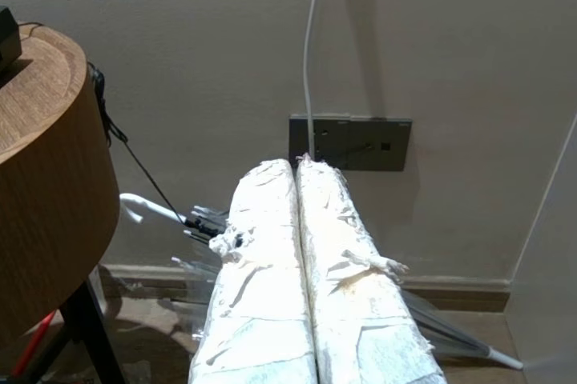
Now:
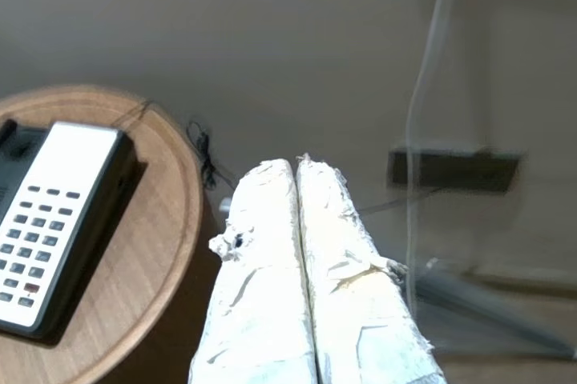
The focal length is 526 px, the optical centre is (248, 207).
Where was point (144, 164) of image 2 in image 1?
[28, 60]
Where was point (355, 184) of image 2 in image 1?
hidden
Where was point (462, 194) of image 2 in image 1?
[361, 176]
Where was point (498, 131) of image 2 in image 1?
[387, 95]
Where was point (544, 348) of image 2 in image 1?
[459, 349]
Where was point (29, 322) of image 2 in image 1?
out of view
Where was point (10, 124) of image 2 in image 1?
out of view
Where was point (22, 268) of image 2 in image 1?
out of view
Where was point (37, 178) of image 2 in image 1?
out of view
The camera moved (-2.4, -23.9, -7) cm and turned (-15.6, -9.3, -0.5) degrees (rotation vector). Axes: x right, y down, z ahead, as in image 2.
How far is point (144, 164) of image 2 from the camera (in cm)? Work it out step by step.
Same point in image 1: (28, 60)
Lens distortion: small
Corrected for the turn = (28, 60) rotated by (15.6, 9.3, 0.5) degrees = (105, -100)
Parallax in y = -100 − 164 = -264 px
Pixels from centre = -100 − 207 = -307 px
Depth = (focal length × move down − pixels from centre × move ahead) ÷ parallax = (526 × (-23.9) − (-307) × (-7)) ÷ (-264) = (-12571.4 − 2149) ÷ (-264) = -14720.4 ÷ (-264) = 55.8 cm
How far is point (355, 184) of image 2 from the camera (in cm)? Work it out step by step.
Same point in image 1: hidden, so can't triangulate
Depth ≈ 85.0 cm
